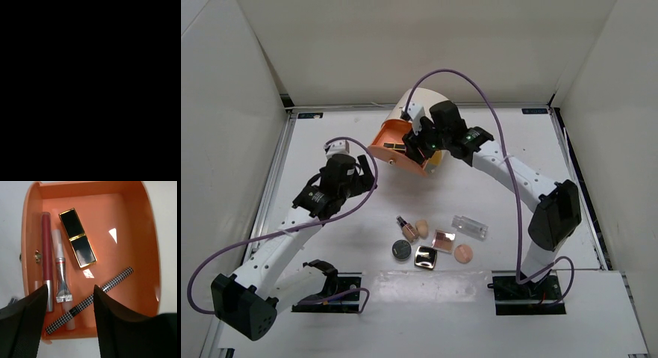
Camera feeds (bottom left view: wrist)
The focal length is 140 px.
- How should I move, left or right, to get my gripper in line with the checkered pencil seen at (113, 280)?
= right
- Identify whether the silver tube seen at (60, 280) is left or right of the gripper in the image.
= left
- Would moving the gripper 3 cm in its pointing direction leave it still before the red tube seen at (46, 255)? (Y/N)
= Y
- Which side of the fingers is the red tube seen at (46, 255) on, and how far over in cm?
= 3.2 left
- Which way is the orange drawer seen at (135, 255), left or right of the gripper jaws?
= right
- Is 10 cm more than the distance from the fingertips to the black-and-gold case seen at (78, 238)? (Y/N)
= Y
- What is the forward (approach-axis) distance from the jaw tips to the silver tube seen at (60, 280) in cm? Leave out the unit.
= 2.4
